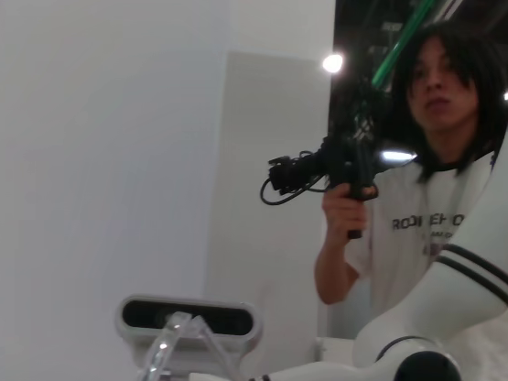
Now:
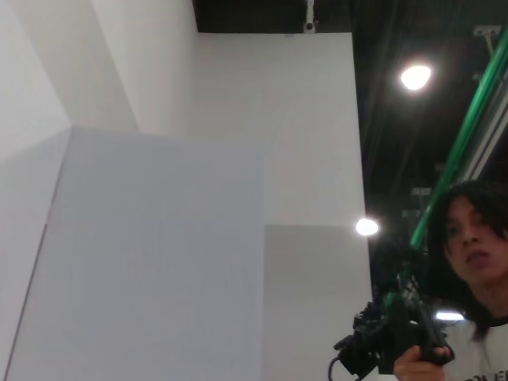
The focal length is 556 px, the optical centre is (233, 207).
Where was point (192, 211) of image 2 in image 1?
[150, 31]
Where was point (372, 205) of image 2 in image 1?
[341, 38]
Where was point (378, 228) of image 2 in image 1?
[343, 65]
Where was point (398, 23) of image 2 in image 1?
out of view
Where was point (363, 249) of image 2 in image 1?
[326, 86]
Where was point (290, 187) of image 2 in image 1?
[258, 11]
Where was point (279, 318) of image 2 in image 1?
[234, 149]
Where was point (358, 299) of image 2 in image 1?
[313, 136]
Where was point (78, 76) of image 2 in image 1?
out of view
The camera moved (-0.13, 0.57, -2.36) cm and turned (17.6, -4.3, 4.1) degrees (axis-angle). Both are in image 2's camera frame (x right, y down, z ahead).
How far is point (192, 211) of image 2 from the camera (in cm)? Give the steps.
Same point in image 1: (150, 31)
Lens distortion: small
With the camera's turn undone = (150, 31) rotated by (-17.6, 4.3, -4.1) degrees = (190, 212)
Parallax in x = 190 - 192 = -2 px, too small to triangulate
Depth ≈ 103.6 cm
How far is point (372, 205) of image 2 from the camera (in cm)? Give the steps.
Same point in image 1: (341, 38)
Lens distortion: small
With the camera's turn undone = (341, 38) rotated by (-17.6, 4.3, -4.1) degrees = (373, 204)
Parallax in x = 373 - 372 = 1 px, too small to triangulate
Depth ≈ 528.6 cm
